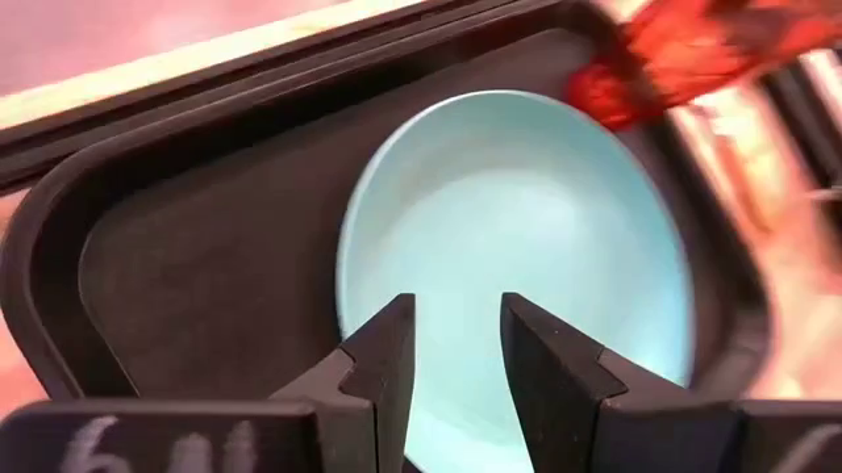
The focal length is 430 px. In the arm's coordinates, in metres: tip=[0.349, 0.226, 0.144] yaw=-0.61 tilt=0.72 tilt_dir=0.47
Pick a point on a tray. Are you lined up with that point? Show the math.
Tray: at (171, 251)
Spot straight below the gripper: (342, 340)
Error right in the picture ≈ -0.092 m
Error up in the picture ≈ 0.042 m
Picture right, in the arm's axes = (cos(yaw), sin(yaw)) = (cos(-0.61), sin(-0.61)) = (0.820, -0.573)
Picture up, in the arm's axes = (-sin(yaw), cos(yaw)) = (0.573, 0.820)
Move = error right × picture right + error up × picture up = -0.092 × (0.820, -0.573) + 0.042 × (0.573, 0.820) = (-0.051, 0.087) m
New position = tip + move = (0.349, 0.226) + (-0.051, 0.087) = (0.298, 0.313) m
Distance to move = √((-0.051)² + 0.087²) = 0.101 m
Lined up (within 0.02 m)? 0.101 ≥ 0.02, so no
